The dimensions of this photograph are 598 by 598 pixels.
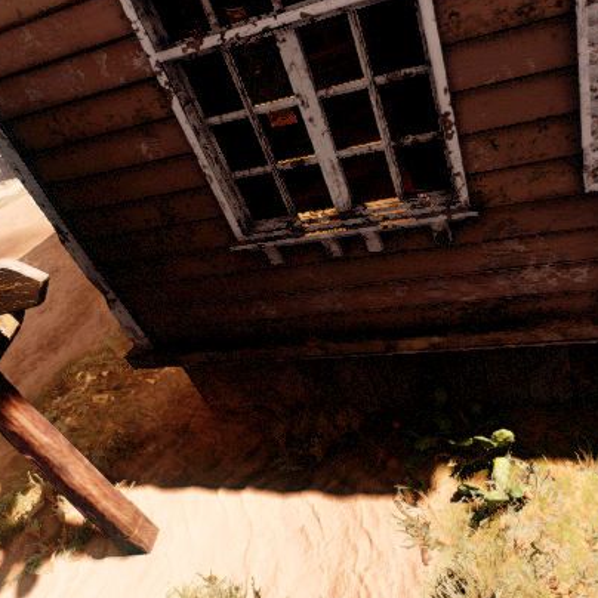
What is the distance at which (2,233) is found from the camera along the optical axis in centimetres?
1222

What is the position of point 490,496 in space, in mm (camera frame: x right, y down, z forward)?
(1128, 1133, 2785)

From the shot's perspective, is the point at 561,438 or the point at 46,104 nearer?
the point at 46,104

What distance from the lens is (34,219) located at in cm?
1224

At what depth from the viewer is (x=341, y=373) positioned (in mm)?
3786

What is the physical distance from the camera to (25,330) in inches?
297

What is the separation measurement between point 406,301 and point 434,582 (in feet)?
5.28

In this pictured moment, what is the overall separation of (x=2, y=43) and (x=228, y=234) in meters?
1.55

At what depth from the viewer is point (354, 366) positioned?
12.1ft

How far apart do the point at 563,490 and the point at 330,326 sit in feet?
5.70

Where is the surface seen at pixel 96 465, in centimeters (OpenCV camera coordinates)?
(-168, 139, 451)

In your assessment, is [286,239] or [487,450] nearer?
[286,239]

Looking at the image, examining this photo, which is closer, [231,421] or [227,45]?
[227,45]

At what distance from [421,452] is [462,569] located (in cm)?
71

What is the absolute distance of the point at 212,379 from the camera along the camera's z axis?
4.31m

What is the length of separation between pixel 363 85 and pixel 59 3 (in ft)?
5.07

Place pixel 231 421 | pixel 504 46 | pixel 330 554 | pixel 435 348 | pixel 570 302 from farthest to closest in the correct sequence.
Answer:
pixel 231 421, pixel 330 554, pixel 435 348, pixel 570 302, pixel 504 46

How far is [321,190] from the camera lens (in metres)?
5.32

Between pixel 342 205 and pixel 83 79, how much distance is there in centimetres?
155

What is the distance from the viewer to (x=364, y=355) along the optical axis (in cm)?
325

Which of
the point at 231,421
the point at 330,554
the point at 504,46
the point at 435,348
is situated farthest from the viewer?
the point at 231,421

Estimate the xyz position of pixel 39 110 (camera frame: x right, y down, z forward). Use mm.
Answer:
(-1466, -1095, 2804)

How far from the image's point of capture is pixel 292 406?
425cm
